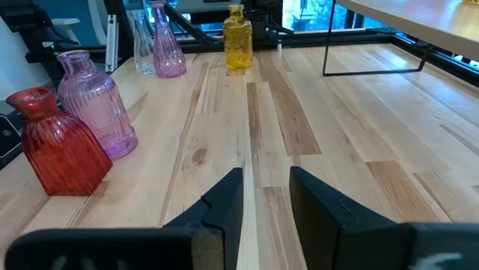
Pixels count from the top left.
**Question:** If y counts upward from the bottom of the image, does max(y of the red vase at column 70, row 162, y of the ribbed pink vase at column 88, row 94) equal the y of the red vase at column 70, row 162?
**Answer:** No.

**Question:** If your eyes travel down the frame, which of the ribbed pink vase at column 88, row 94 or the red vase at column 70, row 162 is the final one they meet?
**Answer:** The red vase.

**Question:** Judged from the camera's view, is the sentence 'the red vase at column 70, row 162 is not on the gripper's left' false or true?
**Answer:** False.

